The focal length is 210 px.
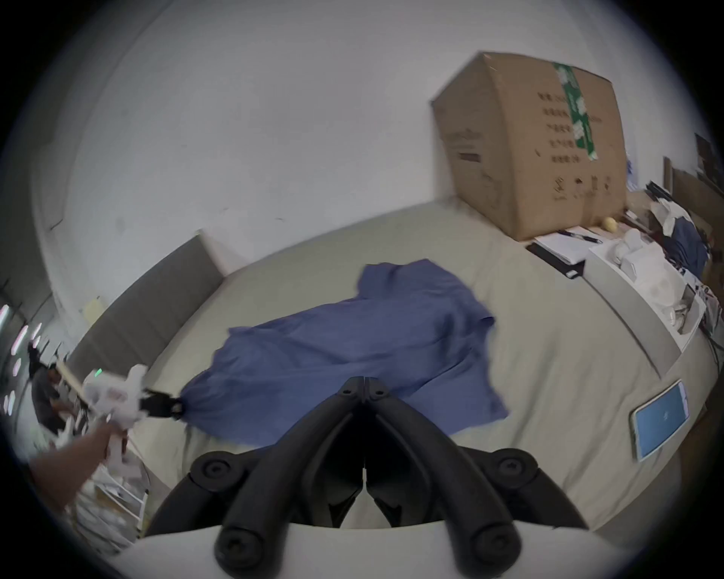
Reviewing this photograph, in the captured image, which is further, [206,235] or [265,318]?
[206,235]

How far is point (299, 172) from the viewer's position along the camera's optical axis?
955 mm

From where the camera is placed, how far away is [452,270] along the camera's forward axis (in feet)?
1.513

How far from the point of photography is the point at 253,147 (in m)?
0.870

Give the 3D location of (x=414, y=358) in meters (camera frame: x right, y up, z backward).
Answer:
(0.081, -0.105, -0.310)

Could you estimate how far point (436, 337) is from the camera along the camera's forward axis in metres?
0.329

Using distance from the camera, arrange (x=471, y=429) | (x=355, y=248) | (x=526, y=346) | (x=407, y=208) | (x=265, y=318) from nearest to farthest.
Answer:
(x=471, y=429) < (x=526, y=346) < (x=265, y=318) < (x=355, y=248) < (x=407, y=208)

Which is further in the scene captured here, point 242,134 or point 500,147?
point 242,134

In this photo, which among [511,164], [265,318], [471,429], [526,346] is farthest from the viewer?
[265,318]

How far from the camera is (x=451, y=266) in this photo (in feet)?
1.566

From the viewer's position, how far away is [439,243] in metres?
0.593

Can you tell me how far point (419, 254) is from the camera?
57.2 centimetres

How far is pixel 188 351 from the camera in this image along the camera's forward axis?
616 millimetres

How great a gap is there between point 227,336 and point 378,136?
1.036 metres

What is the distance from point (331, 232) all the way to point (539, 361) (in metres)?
1.040

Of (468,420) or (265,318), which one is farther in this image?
(265,318)

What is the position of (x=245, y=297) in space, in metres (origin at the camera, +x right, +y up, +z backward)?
(-0.480, -0.030, -0.807)

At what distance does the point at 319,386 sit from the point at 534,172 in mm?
658

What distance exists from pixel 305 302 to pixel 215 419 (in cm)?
37.4

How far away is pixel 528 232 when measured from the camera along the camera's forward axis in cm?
44.2

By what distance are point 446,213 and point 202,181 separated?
1363mm

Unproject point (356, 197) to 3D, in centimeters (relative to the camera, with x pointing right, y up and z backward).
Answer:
(-2.4, 46.7, -101.9)

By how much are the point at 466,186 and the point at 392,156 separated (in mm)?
380
